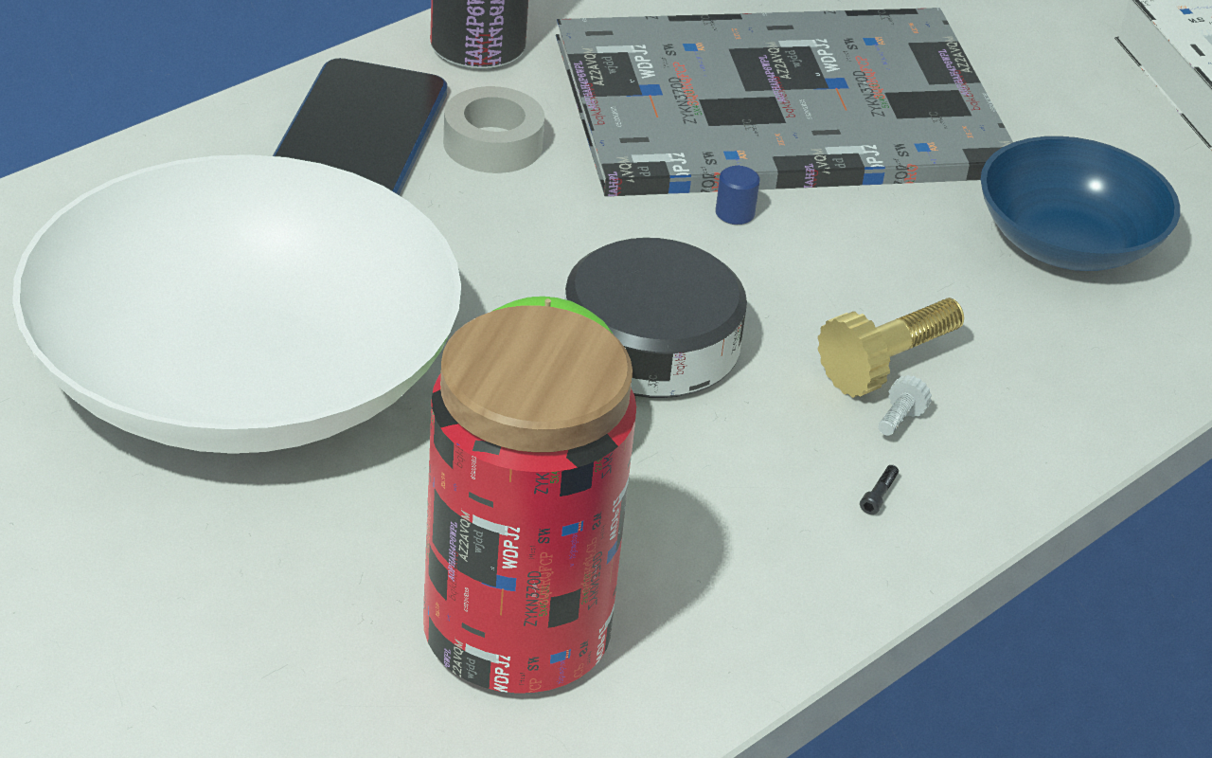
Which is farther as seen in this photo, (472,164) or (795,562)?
(472,164)

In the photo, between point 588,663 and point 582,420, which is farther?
point 588,663

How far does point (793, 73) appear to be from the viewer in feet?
4.185

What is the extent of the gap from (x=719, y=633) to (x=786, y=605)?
34 millimetres

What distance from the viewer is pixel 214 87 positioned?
8.643 feet

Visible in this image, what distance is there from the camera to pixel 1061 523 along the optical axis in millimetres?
1031

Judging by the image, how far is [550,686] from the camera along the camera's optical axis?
36.31 inches

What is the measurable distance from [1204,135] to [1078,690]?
85.7 centimetres

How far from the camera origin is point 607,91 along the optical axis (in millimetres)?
1247

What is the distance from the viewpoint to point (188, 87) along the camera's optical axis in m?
2.630

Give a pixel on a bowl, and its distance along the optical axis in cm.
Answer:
(237, 301), 109.7 cm

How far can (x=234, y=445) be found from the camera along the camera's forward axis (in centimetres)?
97.5

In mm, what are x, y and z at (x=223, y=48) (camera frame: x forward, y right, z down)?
(2697, -444, -384)

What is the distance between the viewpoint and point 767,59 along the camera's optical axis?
128.5 cm

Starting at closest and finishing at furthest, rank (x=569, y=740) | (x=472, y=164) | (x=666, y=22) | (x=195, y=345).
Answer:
(x=569, y=740) < (x=195, y=345) < (x=472, y=164) < (x=666, y=22)

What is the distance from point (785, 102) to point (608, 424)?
445 mm

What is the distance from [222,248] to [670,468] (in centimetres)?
24.7

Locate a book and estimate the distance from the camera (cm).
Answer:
(778,99), 125.4 cm

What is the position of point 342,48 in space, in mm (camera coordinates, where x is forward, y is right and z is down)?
(1279, -145, -182)
